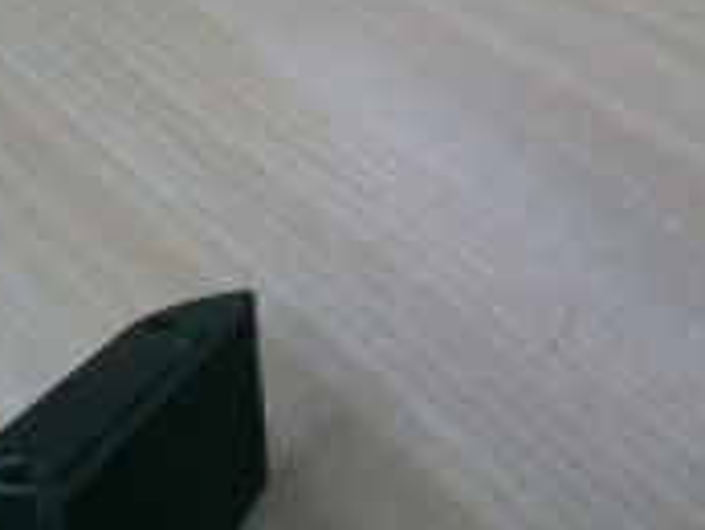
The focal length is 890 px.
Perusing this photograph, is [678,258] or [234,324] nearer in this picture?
[234,324]

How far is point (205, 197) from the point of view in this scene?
0.128 meters

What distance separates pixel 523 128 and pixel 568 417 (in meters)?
0.043

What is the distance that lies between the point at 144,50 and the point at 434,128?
0.153ft

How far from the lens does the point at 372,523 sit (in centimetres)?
10.2

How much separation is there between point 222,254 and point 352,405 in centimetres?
2.8

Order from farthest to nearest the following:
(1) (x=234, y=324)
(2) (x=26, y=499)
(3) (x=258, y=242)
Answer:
(3) (x=258, y=242) → (1) (x=234, y=324) → (2) (x=26, y=499)

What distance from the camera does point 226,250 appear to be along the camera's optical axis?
123 mm

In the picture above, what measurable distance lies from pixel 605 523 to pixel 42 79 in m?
0.103

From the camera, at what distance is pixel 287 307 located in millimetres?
117

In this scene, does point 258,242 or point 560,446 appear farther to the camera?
point 258,242

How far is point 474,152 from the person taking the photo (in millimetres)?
123

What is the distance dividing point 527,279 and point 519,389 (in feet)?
0.049

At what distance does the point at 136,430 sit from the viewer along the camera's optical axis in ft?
0.215

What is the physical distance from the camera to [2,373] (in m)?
0.120

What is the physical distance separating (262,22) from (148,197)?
0.111ft

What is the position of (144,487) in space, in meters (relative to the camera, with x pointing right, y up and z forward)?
(-0.014, -0.016, 0.066)

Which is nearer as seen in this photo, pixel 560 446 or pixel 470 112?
pixel 560 446

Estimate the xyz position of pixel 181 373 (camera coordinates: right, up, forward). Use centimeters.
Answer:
(-1.2, -0.8, 7.1)

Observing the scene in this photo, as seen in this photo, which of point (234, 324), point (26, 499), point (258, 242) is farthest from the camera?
point (258, 242)

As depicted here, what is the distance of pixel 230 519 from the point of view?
84mm

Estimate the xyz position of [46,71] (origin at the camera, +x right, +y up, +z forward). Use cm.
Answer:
(-4.4, 2.9, 14.4)

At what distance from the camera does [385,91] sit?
0.431 feet
